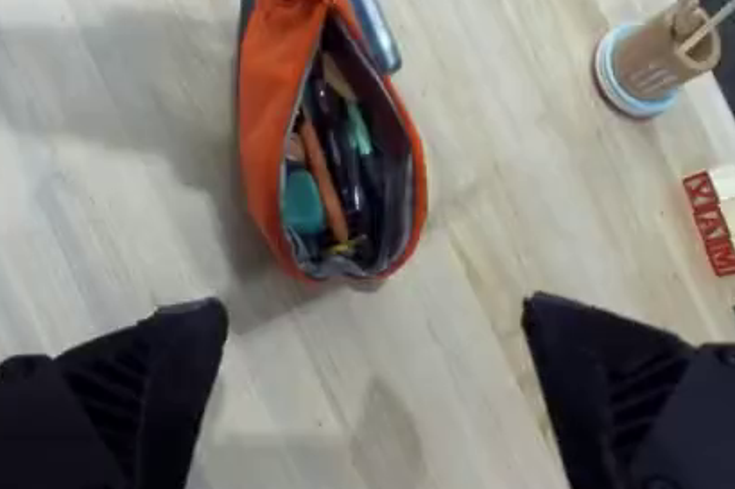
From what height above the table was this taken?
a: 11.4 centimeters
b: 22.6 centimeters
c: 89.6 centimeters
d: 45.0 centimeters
d: 45.0 centimeters
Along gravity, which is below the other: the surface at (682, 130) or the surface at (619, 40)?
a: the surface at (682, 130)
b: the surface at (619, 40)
a: the surface at (682, 130)
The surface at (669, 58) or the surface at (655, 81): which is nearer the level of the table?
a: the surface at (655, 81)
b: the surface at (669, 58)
a: the surface at (655, 81)
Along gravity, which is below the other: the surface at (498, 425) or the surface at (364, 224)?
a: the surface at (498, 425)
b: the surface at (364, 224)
a: the surface at (498, 425)
